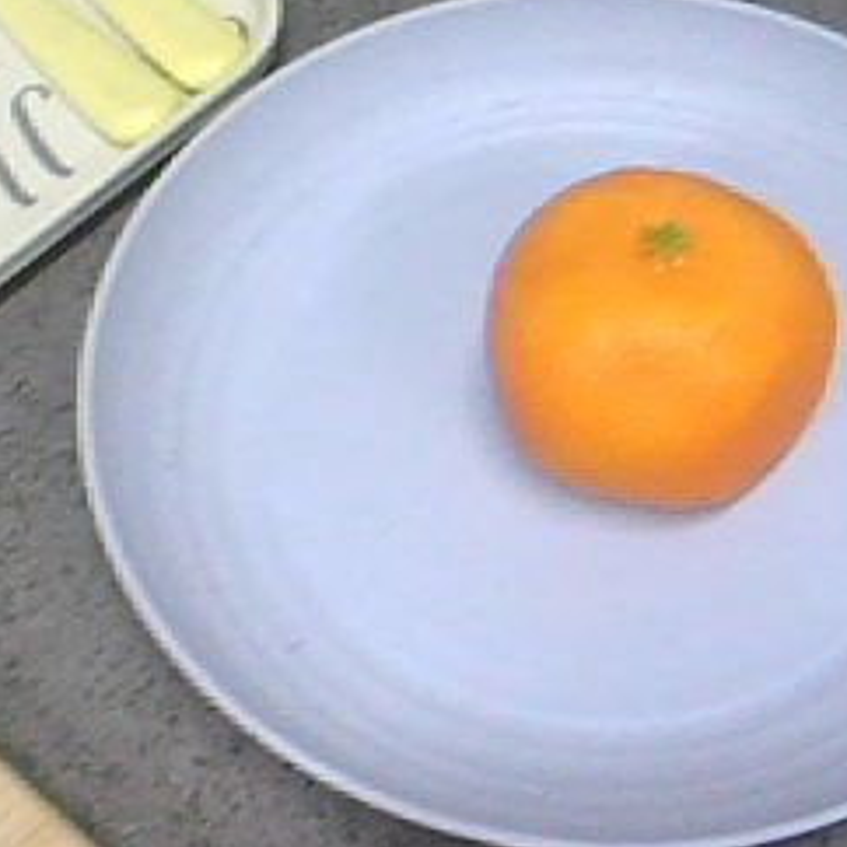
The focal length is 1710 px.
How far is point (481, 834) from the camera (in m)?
0.32
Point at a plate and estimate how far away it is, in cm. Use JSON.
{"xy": [509, 656], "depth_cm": 36.1}
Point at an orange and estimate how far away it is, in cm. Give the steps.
Pixel: (663, 313)
Opposite edges: (492, 305), (826, 366)
Apparent size = √((826 − 492)² + (366 − 305)²) = 340 px
Real size ≈ 6.9 cm
Depth = focal length × real size ÷ apparent size = 1710 × 6.9 ÷ 340 = 34.7 cm
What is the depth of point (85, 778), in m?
0.35
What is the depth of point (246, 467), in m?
0.38
